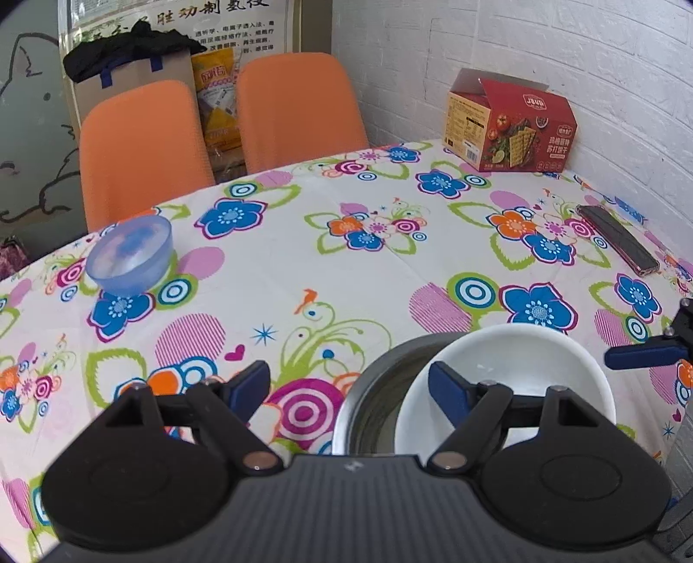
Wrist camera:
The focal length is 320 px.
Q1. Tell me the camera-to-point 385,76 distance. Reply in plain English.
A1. About 90.1 cm from the camera.

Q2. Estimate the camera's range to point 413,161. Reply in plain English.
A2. Around 48.3 cm.

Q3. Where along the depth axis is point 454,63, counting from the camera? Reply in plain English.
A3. Maybe 65.4 cm.

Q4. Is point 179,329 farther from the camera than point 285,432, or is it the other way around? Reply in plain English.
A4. I think point 179,329.

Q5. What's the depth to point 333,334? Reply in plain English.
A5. 24.6 cm.

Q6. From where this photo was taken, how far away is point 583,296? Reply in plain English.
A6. Close to 28.2 cm.

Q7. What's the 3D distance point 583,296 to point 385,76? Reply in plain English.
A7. Close to 95.1 cm.

